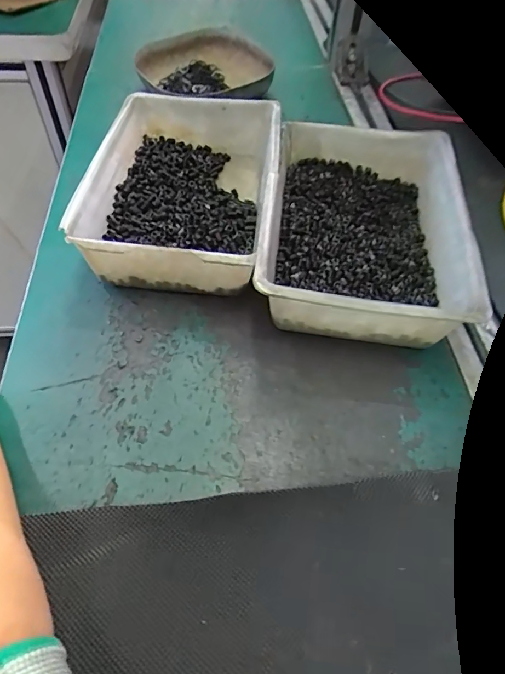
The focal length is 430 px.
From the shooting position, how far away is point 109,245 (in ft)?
0.898

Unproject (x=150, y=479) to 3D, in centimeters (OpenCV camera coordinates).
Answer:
(-5.8, 8.0, 24.4)

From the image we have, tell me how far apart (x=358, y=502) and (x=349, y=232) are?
198 mm

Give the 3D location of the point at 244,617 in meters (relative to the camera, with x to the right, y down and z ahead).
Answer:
(-0.004, 0.133, 0.204)

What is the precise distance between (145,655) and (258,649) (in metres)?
0.051

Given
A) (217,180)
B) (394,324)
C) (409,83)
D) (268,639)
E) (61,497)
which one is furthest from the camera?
(409,83)

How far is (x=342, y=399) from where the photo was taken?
275 mm

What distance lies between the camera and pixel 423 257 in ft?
1.074

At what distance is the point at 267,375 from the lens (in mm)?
284

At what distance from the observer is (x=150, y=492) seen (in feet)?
0.784

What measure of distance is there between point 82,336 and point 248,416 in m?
0.129

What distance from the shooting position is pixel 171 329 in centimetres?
30.3

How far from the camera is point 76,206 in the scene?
11.81 inches

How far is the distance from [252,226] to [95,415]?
182 millimetres

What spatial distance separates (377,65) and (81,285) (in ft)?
1.377

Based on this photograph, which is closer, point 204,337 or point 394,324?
point 394,324

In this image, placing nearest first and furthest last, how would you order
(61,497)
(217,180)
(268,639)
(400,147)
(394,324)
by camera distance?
(268,639)
(61,497)
(394,324)
(400,147)
(217,180)

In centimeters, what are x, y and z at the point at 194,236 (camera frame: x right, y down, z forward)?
(-4.4, -7.6, 32.7)

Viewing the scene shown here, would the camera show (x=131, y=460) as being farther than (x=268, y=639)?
Yes

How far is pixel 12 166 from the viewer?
2.310 ft

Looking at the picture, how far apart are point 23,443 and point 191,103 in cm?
30.8

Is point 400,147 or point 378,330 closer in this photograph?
point 378,330

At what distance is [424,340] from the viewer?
0.281 metres
